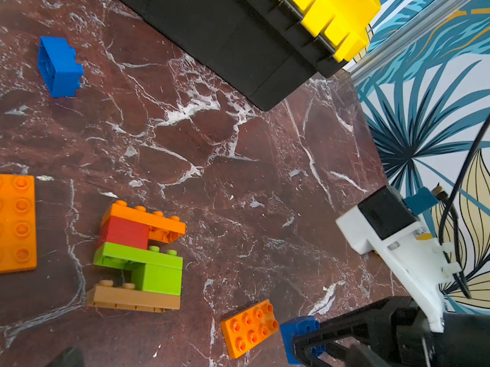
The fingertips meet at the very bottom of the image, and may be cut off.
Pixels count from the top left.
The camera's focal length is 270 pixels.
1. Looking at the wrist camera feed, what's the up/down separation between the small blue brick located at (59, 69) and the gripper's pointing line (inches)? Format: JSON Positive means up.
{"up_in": 3.2}
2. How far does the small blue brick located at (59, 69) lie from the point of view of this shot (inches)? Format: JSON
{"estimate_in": 8.6}
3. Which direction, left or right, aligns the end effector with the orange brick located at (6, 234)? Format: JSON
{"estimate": "left"}
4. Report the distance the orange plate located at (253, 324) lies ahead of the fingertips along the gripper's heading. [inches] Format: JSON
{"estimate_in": 5.1}
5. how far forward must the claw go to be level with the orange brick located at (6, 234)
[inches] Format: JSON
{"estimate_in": 3.6}
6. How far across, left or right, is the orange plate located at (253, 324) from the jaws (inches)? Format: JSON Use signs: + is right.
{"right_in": 1.6}
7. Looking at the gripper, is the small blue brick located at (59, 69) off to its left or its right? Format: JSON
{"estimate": "left"}
